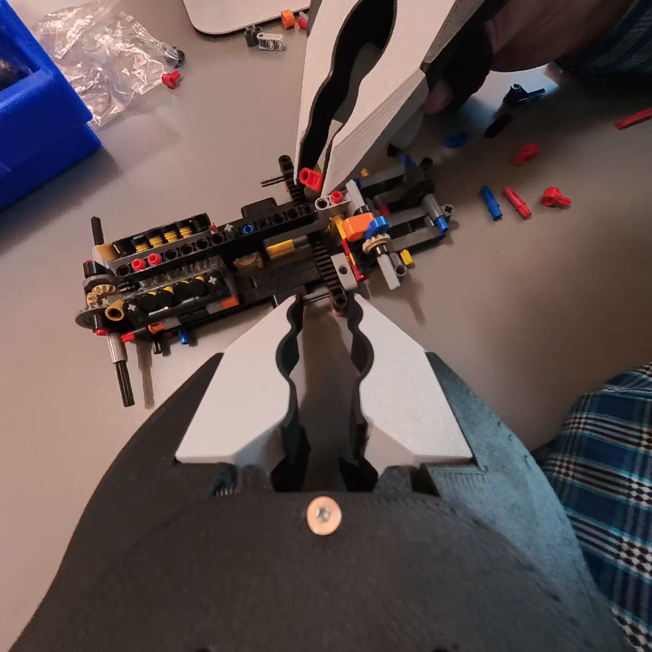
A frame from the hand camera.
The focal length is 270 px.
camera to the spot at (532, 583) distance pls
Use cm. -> 4.2
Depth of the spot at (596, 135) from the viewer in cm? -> 18.7
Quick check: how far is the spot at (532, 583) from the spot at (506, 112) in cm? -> 26.9
